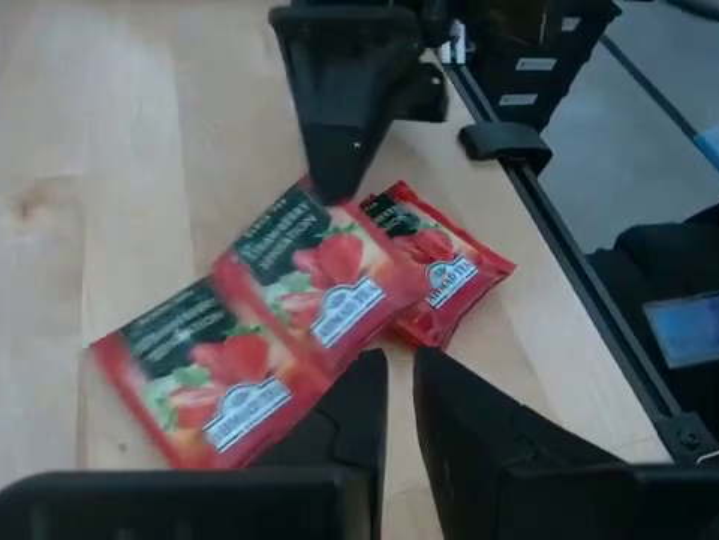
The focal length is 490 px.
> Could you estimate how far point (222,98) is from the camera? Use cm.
28.9
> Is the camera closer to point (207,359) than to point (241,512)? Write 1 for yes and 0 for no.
0
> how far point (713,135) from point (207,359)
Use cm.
68.5
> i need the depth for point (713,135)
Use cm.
60.9
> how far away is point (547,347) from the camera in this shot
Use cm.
22.5
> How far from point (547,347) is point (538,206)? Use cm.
9.4
